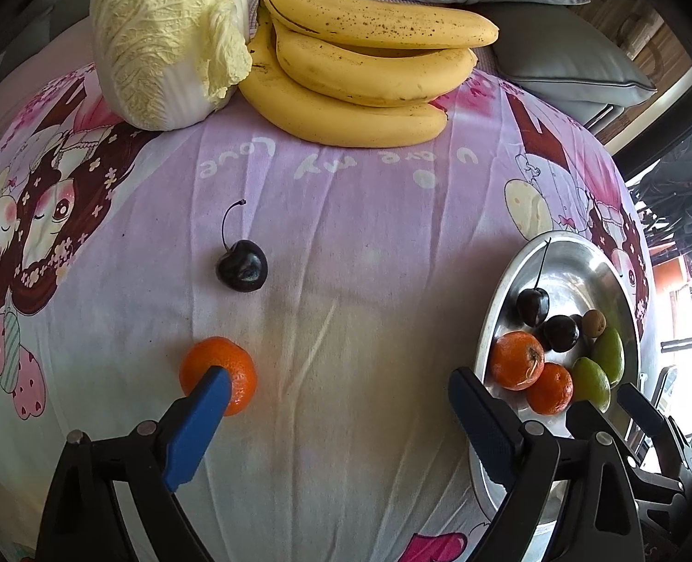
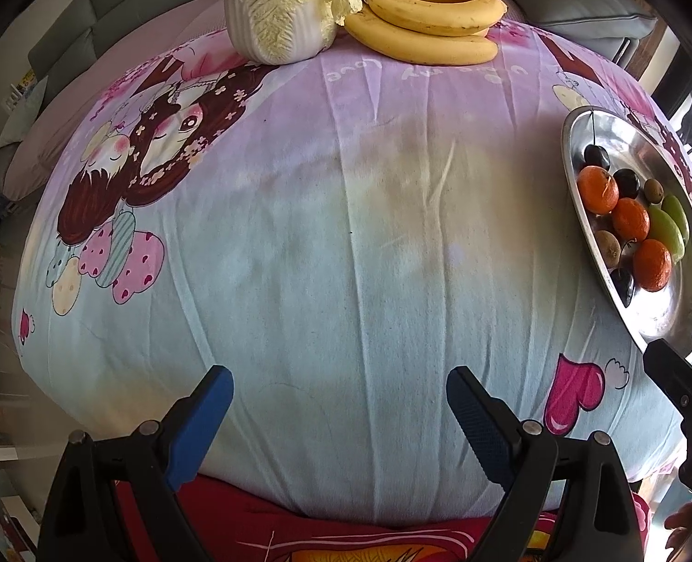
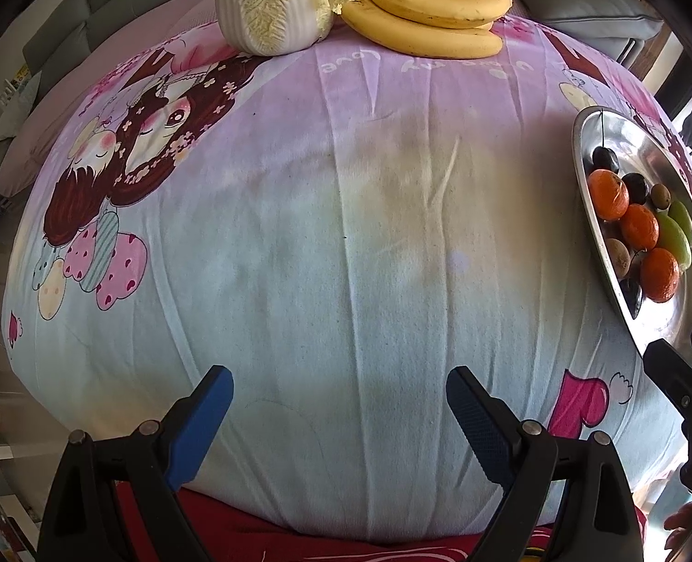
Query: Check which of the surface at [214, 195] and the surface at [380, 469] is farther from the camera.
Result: The surface at [214, 195] is farther.
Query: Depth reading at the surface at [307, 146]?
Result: The camera is 17.5 centimeters from the surface at [307, 146].
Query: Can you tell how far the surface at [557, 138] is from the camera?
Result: About 15.7 centimeters.
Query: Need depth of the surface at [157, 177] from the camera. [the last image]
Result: 18.7 centimeters or so.
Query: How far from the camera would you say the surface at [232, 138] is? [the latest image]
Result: Around 18.5 centimeters.
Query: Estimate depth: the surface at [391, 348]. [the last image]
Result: 13.8 centimeters, roughly.
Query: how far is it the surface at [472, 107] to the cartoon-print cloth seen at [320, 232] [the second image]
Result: I get 16.8 centimeters.
